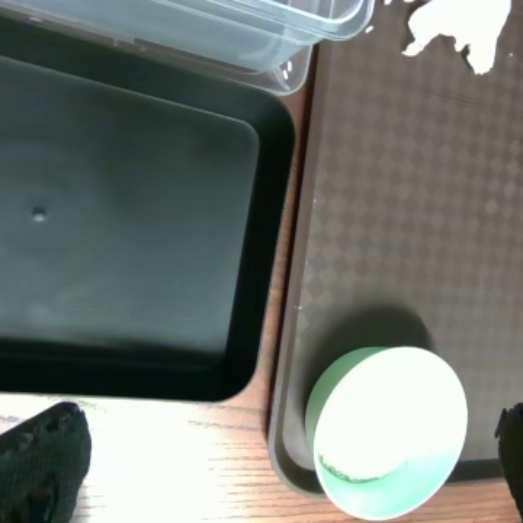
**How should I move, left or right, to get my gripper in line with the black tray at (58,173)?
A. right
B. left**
B.

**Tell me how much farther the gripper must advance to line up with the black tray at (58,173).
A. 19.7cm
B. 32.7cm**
A.

